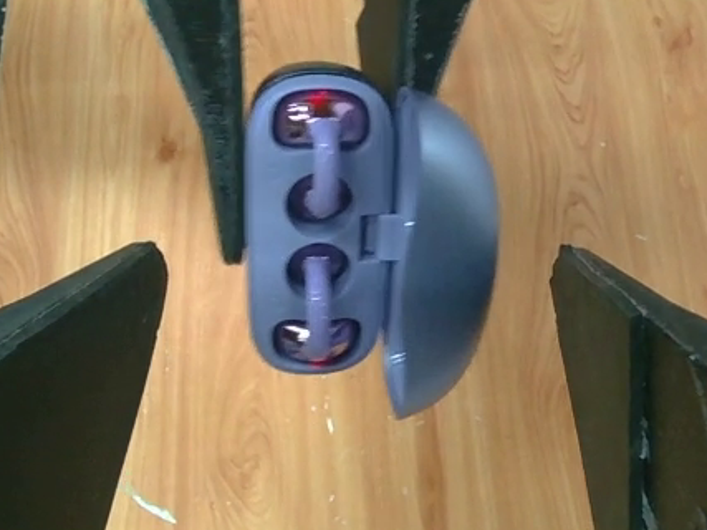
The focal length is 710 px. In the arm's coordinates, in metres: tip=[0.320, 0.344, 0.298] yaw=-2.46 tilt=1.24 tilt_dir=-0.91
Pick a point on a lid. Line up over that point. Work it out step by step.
Lid: pixel (442, 224)
Where the gripper would land: (352, 265)
Error right in the image ≈ 0.014 m
Error up in the image ≈ -0.001 m
Image right, in the arm's axes = (cos(yaw), sin(yaw)) = (cos(-2.46), sin(-2.46)) = (-0.777, -0.630)
Image up, in the arm's axes = (-sin(yaw), cos(yaw)) = (0.630, -0.777)
Move = error right × image right + error up × image up = 0.014 × (-0.777, -0.630) + (-0.001) × (0.630, -0.777) = (-0.012, -0.008) m
New position = tip + move = (0.320, 0.344) + (-0.012, -0.008) = (0.308, 0.336) m
Distance to move = √((-0.012)² + (-0.008)²) = 0.014 m
Lined up to begin with (within 0.02 m)? 0.014 < 0.02, so yes
